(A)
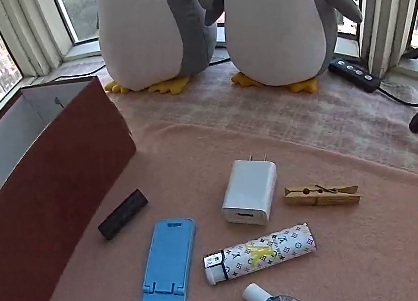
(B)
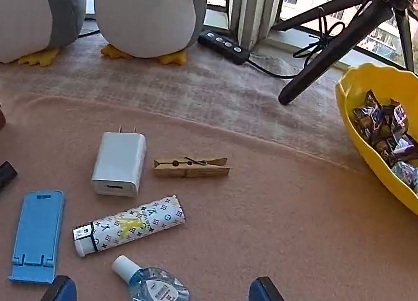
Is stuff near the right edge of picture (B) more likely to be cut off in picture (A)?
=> yes
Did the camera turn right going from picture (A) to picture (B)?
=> yes
